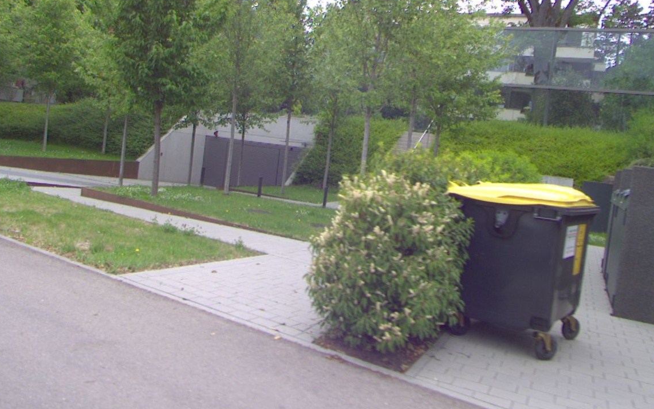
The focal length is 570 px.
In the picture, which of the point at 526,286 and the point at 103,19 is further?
the point at 103,19

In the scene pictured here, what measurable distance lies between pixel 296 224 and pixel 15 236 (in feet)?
16.6

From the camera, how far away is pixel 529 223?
448 centimetres

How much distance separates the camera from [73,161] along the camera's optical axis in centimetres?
2079

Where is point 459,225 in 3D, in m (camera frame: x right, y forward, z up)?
(1.07, 4.64, -0.16)

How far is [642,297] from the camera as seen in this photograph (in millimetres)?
6359

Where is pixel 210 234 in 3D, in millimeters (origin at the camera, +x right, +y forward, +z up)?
(-1840, 8892, -436)

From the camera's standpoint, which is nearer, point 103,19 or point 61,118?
point 103,19

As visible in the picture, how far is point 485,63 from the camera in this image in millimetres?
14410

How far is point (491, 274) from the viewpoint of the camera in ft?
15.4

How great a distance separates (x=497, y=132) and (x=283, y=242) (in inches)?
567

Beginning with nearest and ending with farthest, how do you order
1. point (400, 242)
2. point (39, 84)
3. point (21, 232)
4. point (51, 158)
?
point (400, 242) → point (21, 232) → point (51, 158) → point (39, 84)

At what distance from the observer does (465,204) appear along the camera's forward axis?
455cm

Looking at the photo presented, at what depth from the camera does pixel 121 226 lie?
8371mm

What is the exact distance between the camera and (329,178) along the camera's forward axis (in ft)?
68.1

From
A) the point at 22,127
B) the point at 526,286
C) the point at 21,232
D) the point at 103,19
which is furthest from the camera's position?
the point at 22,127

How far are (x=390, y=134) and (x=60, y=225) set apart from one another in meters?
16.5

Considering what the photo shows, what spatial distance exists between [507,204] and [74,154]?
918 inches

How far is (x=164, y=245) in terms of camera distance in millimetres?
7279

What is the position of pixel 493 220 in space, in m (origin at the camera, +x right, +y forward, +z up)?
(1.36, 4.67, -0.12)

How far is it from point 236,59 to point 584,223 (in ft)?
36.7

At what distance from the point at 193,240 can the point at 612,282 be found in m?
5.73

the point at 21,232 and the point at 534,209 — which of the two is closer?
the point at 534,209
